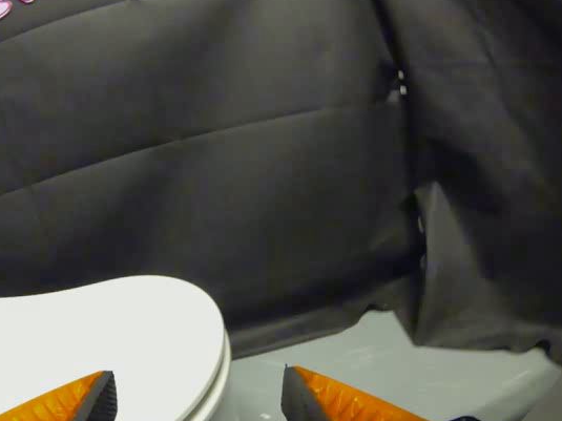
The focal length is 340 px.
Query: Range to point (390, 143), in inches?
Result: ~32.4 inches
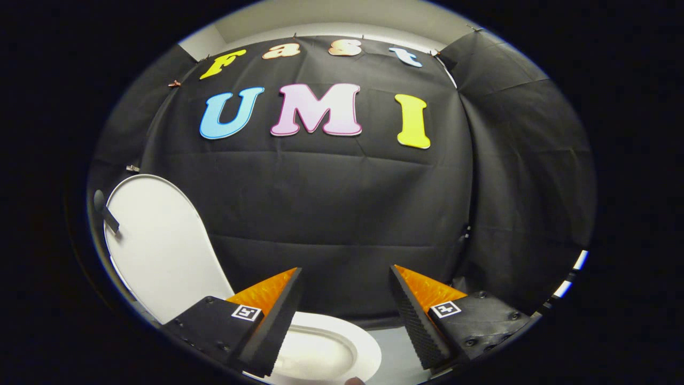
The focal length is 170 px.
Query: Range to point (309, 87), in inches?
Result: ~24.8 inches
